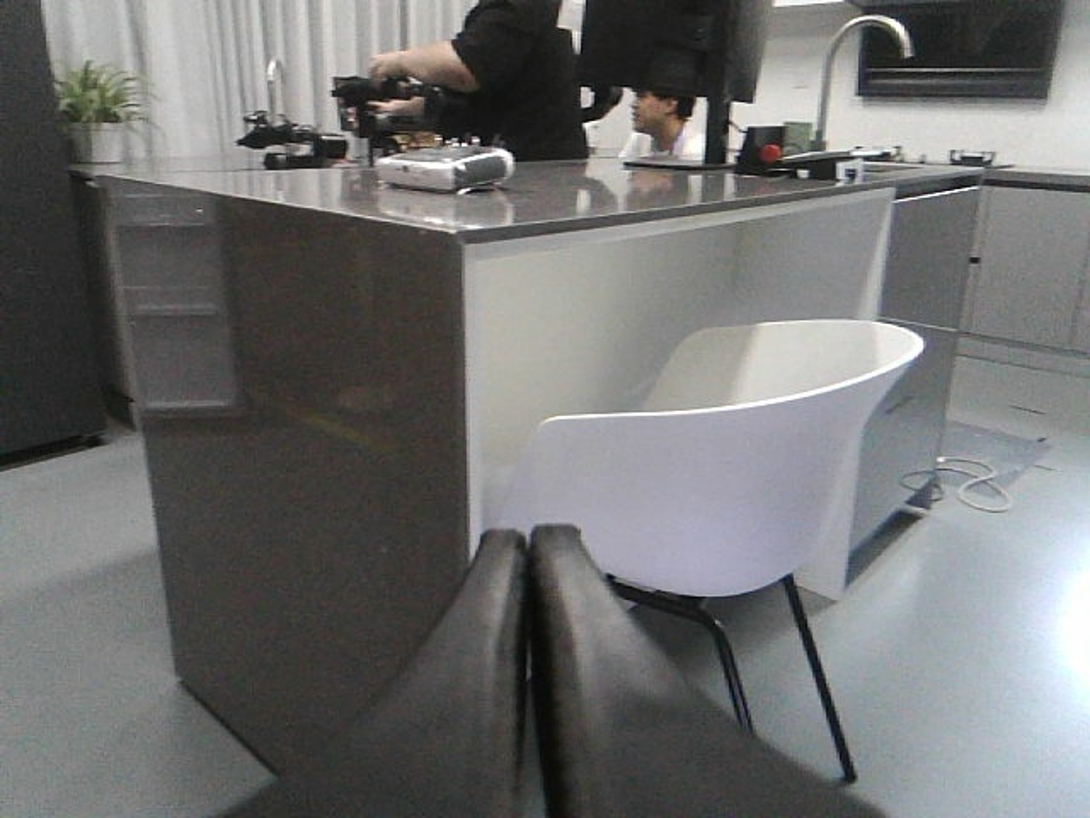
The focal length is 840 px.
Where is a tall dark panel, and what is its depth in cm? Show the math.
Position in the image: (34, 224)
Edge pixels: (52, 77), (52, 452)
Size in the image = 452 - 77 = 375 px
Real size ≈ 110.1 cm
Distance = focal length × real size / size in the image = 840 × 110.1 / 375 = 246.6 cm
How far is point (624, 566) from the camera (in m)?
1.096
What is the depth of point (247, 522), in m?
1.232
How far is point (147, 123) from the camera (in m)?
3.173
